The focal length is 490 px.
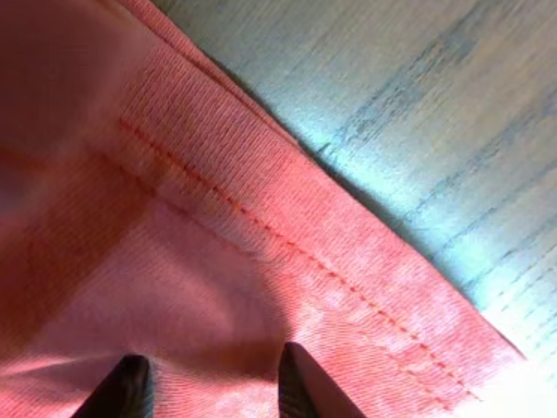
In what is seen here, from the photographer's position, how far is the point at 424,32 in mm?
79

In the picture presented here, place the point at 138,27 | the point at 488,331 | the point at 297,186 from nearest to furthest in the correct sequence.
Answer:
1. the point at 138,27
2. the point at 297,186
3. the point at 488,331

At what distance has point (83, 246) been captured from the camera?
7.7 centimetres

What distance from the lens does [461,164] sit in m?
0.094

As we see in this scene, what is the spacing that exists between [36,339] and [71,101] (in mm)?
44

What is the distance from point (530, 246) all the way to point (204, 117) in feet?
0.255

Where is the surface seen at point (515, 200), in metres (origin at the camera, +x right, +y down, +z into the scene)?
(0.046, -0.002, 0.103)

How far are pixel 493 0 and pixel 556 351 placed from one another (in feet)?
0.309

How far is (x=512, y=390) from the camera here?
0.137 metres

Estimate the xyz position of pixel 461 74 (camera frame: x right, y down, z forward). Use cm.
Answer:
(3.0, -2.2, 8.5)

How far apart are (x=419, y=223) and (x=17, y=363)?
0.080 m

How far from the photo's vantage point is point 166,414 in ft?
0.331

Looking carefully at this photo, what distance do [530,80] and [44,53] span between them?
7.9 centimetres

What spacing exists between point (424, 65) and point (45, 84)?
0.058m

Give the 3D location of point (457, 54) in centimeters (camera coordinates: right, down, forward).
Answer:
(2.8, -2.5, 8.3)

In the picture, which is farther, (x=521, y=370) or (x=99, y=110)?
(x=521, y=370)

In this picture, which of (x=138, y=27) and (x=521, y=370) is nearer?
(x=138, y=27)

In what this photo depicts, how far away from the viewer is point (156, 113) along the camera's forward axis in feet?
0.229

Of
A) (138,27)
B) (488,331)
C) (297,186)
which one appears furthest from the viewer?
(488,331)

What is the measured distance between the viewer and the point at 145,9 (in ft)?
0.209

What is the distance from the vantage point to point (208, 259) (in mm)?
85

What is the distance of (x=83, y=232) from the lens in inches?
2.97

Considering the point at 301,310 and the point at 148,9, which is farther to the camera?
the point at 301,310
